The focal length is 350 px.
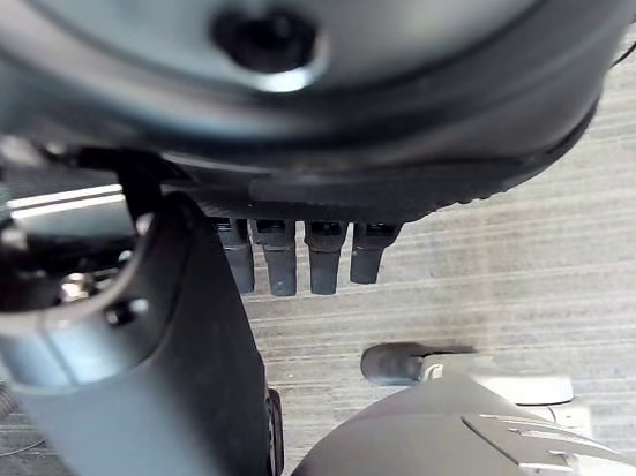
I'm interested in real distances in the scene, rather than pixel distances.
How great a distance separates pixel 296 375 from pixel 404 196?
66.0cm

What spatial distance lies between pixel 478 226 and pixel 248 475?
1.934 ft

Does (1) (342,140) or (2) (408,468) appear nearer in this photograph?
(1) (342,140)

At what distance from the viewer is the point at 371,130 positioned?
0.187 feet

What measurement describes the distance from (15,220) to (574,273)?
66.9 cm

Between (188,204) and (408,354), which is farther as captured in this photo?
(408,354)

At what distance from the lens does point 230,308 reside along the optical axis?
6.7cm

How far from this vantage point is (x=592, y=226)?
54.0cm

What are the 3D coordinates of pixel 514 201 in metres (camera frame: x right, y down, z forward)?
(0.320, -0.060, 0.568)

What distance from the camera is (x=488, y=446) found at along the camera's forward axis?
0.097 metres

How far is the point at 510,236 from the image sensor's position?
0.568m

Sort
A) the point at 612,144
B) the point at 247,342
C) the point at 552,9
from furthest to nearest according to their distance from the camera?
the point at 612,144 > the point at 247,342 > the point at 552,9

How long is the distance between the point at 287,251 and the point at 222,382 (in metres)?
0.086

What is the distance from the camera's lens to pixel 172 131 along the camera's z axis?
0.168ft

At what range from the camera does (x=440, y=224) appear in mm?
597

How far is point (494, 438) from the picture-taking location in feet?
0.338

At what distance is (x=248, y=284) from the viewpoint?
0.144 metres

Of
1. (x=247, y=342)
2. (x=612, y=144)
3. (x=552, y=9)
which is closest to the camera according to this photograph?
(x=552, y=9)

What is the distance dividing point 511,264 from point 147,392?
621 millimetres

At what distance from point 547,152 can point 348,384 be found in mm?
639

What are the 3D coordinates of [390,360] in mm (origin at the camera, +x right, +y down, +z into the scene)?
(130, 219, 612)

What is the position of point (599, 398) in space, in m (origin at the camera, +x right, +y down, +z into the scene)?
(0.443, 0.252, 0.533)
